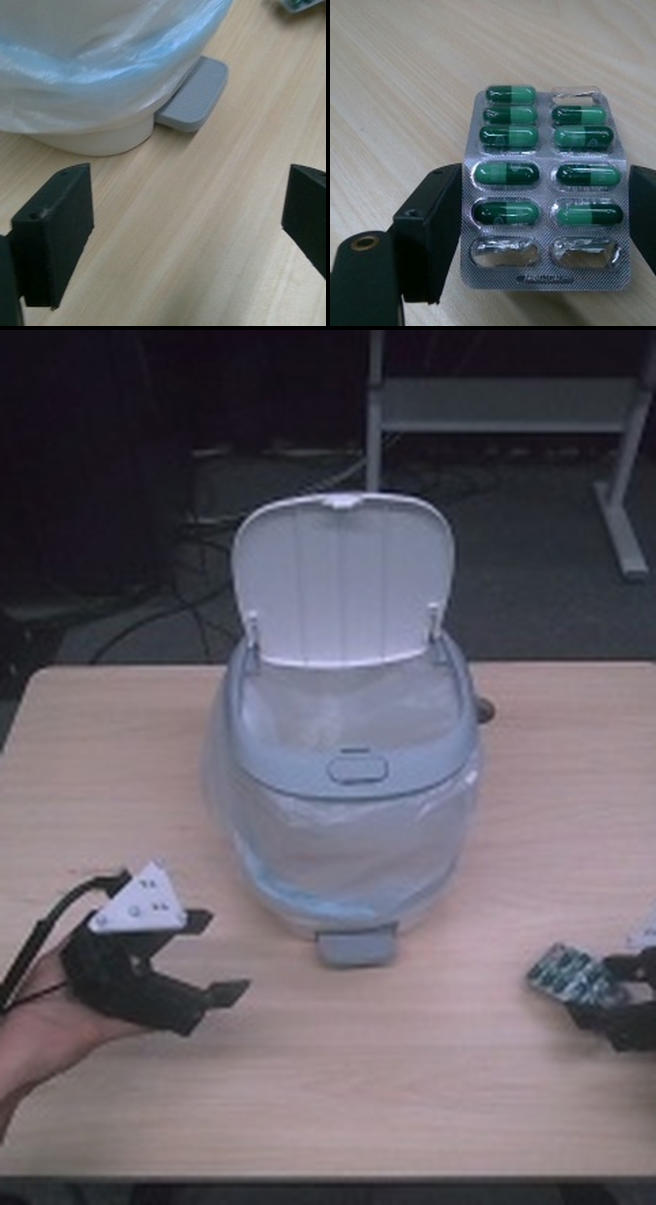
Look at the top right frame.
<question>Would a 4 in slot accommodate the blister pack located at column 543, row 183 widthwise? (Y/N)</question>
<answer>Y</answer>
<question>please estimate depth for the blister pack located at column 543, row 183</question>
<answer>Depth: 8.4 cm.</answer>
